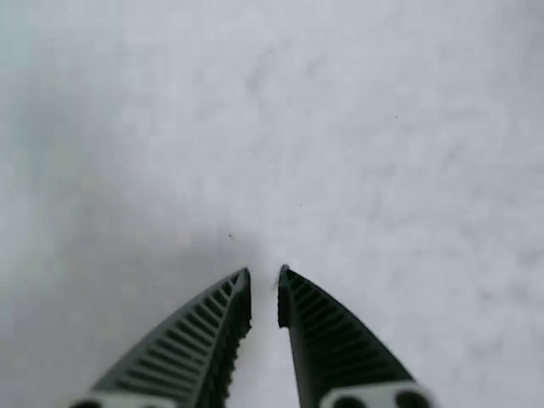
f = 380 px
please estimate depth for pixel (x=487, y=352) 0.134 meters.
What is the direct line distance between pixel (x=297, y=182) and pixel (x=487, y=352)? 0.090 meters.
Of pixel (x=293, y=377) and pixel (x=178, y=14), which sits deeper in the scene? Pixel (x=178, y=14).
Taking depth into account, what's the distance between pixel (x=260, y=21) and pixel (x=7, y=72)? 0.113 meters.
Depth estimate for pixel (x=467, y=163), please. 0.150 meters.
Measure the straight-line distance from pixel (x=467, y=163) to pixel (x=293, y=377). 0.104 meters.
